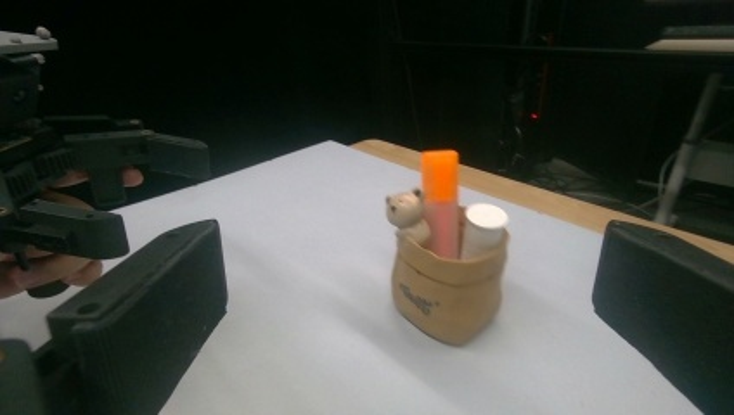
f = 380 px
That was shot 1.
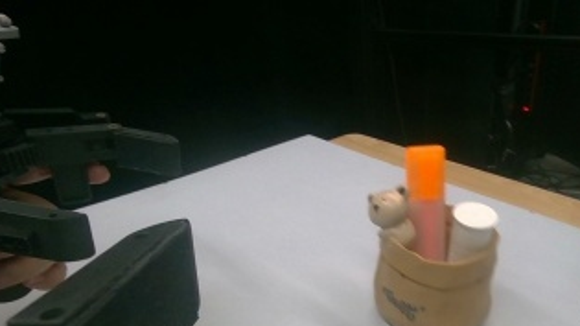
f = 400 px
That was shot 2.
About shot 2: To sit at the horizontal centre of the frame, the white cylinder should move left.
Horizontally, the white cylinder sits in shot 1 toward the right.
